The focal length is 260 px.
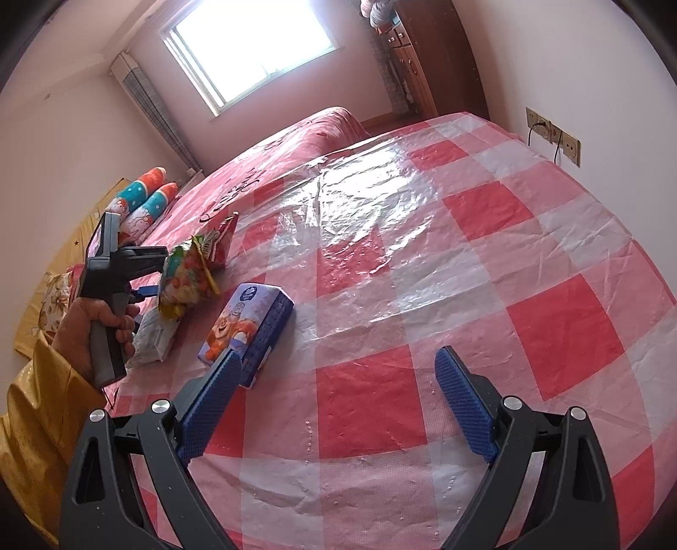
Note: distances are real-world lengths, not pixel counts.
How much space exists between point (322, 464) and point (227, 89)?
9.958 feet

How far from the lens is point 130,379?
257 millimetres

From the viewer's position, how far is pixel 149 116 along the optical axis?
73.36 inches

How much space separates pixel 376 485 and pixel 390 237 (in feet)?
0.537

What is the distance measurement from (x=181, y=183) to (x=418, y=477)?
299.3cm

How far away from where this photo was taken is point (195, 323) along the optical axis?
251 millimetres

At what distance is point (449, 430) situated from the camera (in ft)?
0.316

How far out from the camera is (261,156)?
3.566ft

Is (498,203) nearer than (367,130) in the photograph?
Yes

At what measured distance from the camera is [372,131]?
203.9 centimetres

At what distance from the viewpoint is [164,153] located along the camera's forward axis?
7.368ft

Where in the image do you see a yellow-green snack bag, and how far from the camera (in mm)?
(186, 279), 233 mm

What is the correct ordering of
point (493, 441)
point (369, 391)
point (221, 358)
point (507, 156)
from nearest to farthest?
point (493, 441), point (221, 358), point (369, 391), point (507, 156)

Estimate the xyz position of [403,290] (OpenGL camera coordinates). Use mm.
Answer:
(38, -6, -158)

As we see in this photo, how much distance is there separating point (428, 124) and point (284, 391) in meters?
0.359

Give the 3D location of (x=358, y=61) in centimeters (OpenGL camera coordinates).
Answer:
(15.0, 194.0, -170.1)

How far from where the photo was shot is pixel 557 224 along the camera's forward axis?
5.02 inches

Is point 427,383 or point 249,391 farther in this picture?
point 249,391
